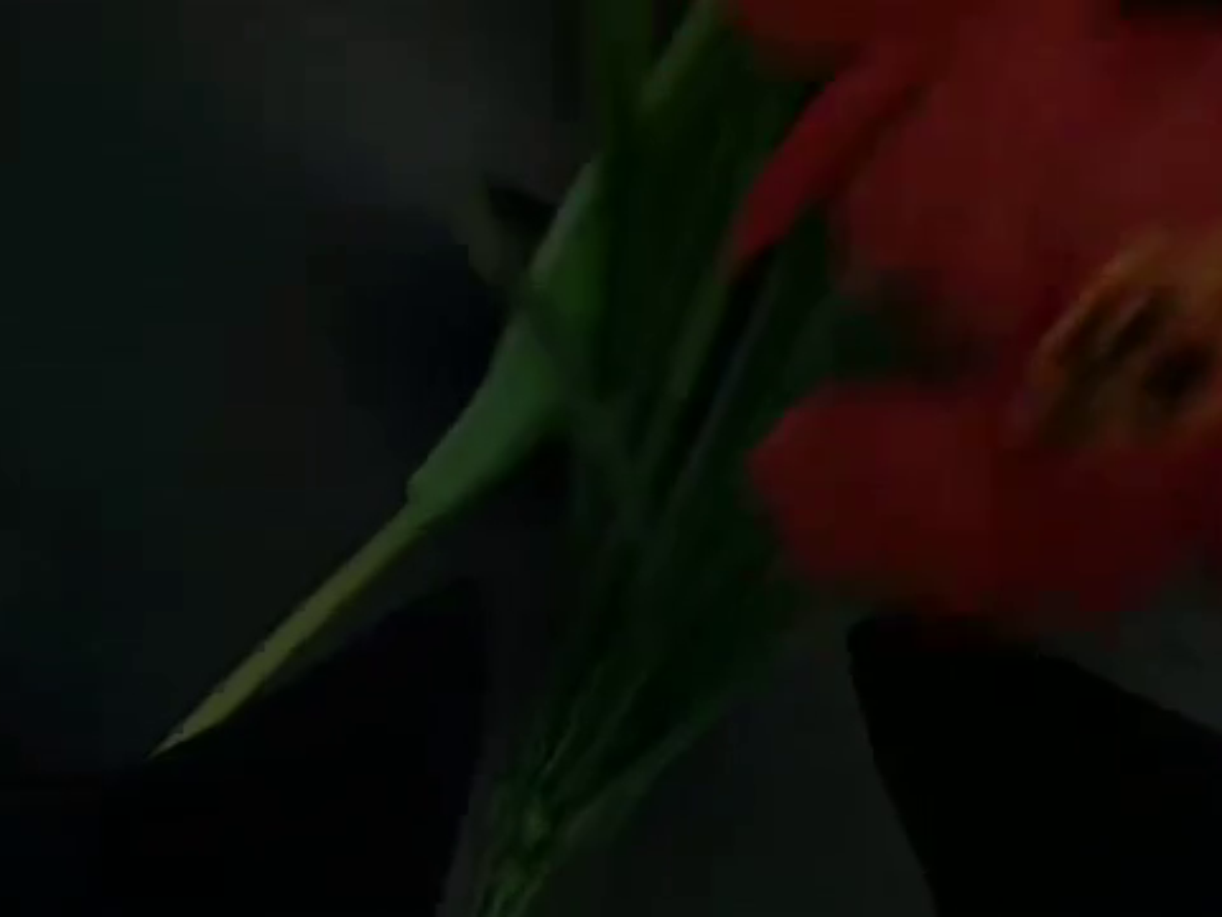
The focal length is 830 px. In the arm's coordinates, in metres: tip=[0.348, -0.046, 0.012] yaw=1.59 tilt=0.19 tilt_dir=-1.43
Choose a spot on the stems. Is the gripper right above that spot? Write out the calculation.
Stems: pixel (591, 689)
Going straight down, the gripper lands at: (680, 590)
Offset right in the picture ≈ -0.012 m
Offset up in the picture ≈ -0.019 m
Picture right, in the arm's axes = (cos(yaw), sin(yaw)) = (cos(1.59), sin(1.59)) = (-0.019, 1.000)
Picture up, in the arm's axes = (-sin(yaw), cos(yaw)) = (-1.000, -0.019)
Move = offset right * picture right + offset up * picture up = -0.012 * (-0.019, 1.000) + (-0.019) * (-1.000, -0.019) = (0.019, -0.012) m
Goal = tip + move = (0.348, -0.046) + (0.019, -0.012) = (0.367, -0.058) m
Length of the move = sqrt(0.019^2 + (-0.012)^2) = 0.022 m
Lined up (within 0.02 m)? 0.022 >= 0.02, so no
